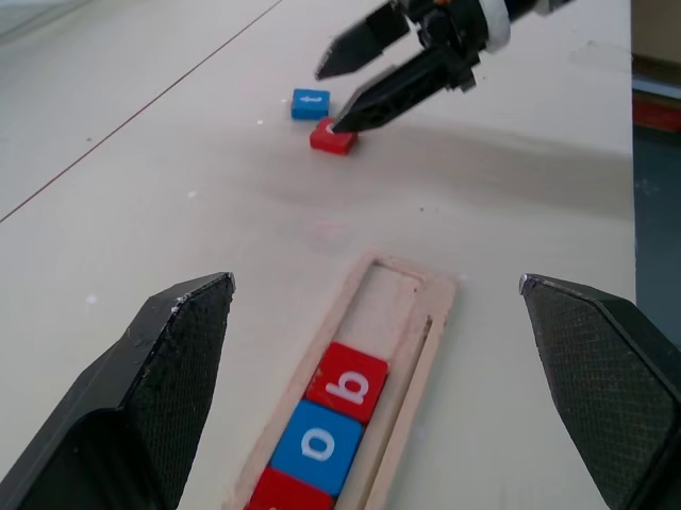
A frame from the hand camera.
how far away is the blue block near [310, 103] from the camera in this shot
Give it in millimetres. approximately 337 mm
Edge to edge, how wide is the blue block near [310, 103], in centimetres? approximately 3.0 cm
